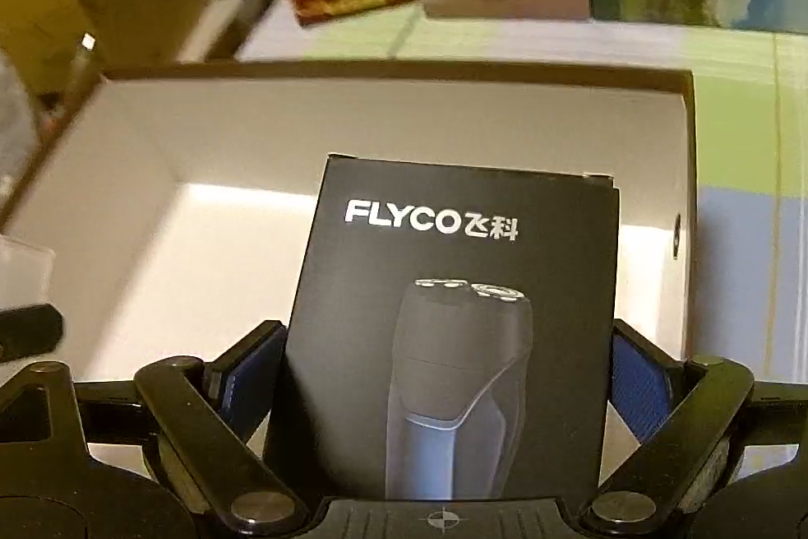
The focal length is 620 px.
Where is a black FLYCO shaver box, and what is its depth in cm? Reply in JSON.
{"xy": [455, 321], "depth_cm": 12.0}
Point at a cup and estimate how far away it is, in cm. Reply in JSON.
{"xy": [0, 271], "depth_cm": 18.6}
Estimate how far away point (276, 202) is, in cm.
38.8
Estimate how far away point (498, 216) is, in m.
0.133
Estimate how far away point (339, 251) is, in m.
0.134
